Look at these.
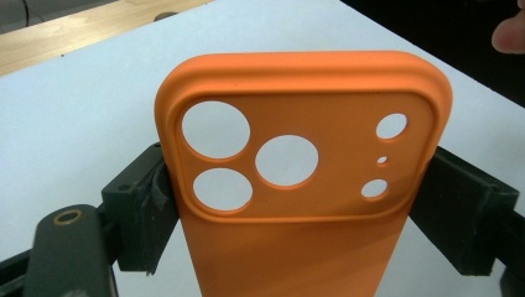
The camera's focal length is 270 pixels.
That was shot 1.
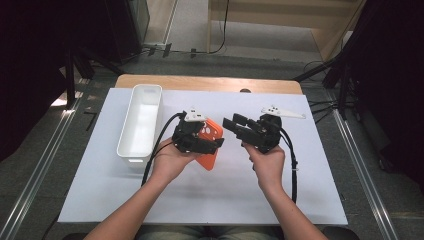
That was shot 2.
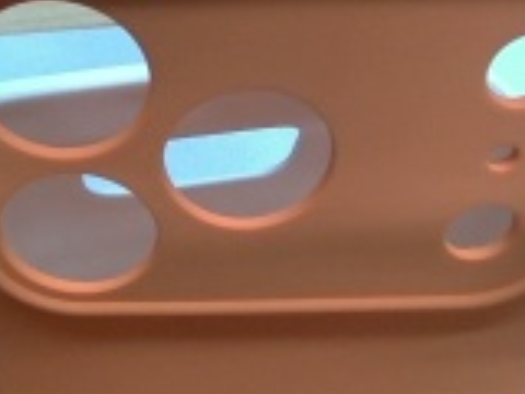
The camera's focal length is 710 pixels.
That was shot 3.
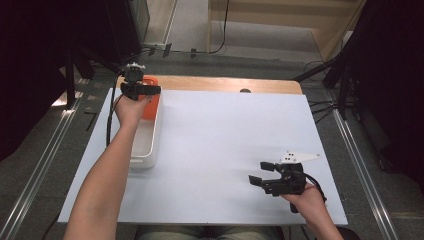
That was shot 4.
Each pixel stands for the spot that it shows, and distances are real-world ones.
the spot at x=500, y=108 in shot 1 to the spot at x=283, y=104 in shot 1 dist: 43.1 centimeters
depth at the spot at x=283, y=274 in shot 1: 9.8 centimeters
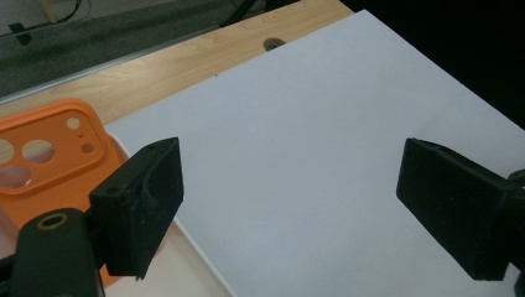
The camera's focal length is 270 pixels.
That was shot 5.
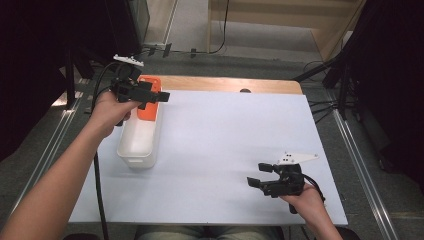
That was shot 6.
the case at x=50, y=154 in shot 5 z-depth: 18.9 centimeters
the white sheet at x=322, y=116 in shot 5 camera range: 39.8 centimeters
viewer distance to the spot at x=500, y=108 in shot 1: 35.5 centimeters
